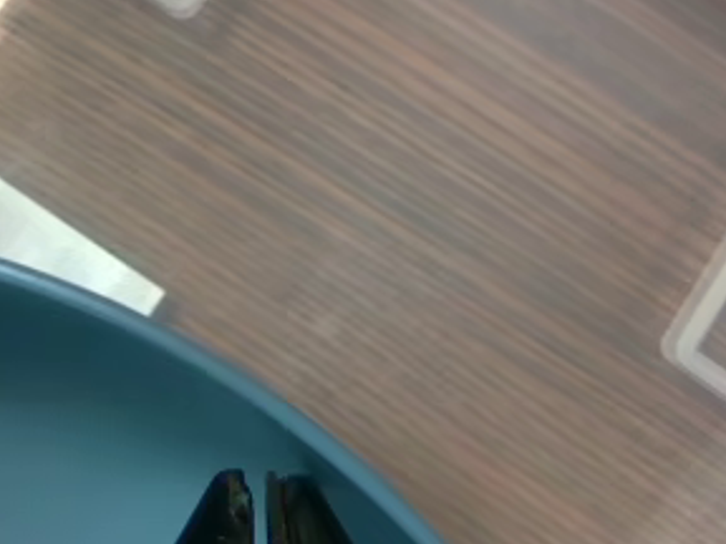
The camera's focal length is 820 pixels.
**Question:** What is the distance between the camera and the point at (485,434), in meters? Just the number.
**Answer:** 0.147

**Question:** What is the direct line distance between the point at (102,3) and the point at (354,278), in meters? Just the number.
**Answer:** 0.067

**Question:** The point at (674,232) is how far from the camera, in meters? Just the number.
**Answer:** 0.155

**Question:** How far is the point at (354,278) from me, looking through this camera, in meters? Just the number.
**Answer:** 0.145

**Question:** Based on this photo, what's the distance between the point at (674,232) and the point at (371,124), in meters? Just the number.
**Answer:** 0.059

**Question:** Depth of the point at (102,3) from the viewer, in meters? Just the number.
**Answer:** 0.141

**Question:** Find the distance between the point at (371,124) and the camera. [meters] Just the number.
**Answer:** 0.148

